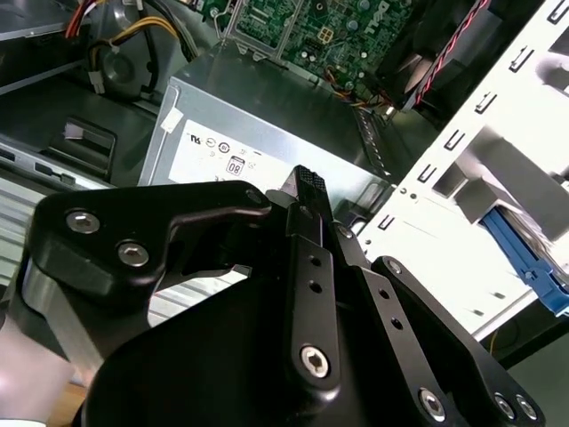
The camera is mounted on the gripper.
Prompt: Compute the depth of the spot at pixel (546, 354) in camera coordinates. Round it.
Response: 172 centimetres.

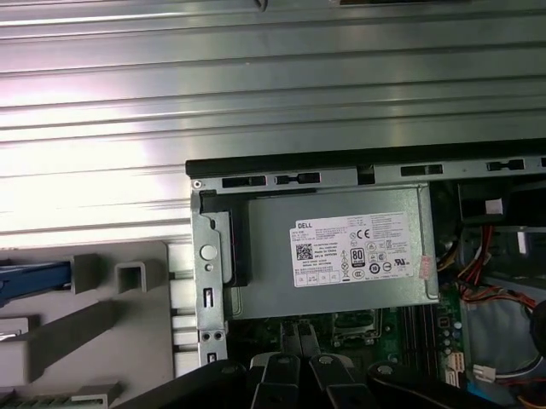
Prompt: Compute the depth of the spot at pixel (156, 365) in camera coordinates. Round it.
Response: 36 centimetres.

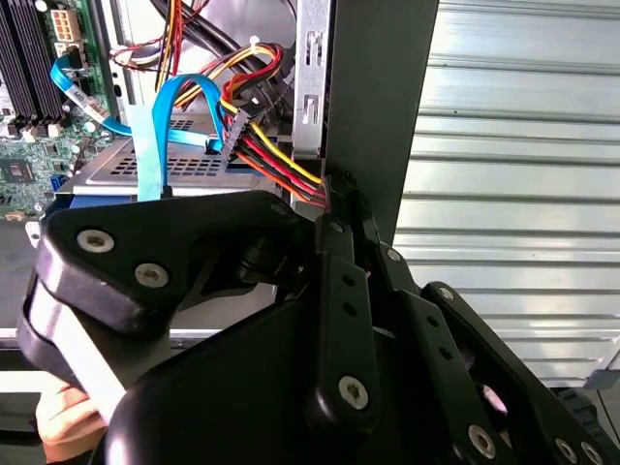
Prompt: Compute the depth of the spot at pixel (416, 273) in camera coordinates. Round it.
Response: 42 centimetres.

